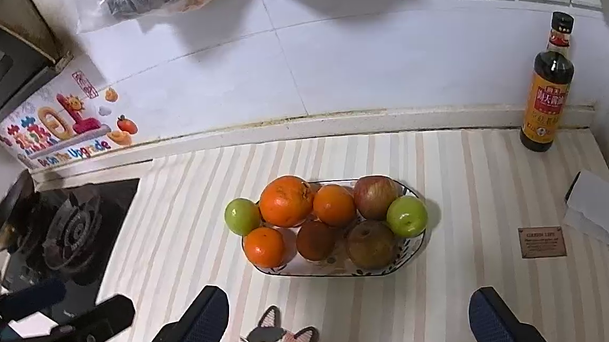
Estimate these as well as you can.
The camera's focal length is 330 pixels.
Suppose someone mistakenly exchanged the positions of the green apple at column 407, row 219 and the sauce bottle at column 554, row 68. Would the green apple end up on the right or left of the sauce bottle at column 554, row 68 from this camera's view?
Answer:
Right.
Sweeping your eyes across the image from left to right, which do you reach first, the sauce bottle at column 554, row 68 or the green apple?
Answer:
The green apple.
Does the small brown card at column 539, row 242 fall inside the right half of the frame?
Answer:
Yes.
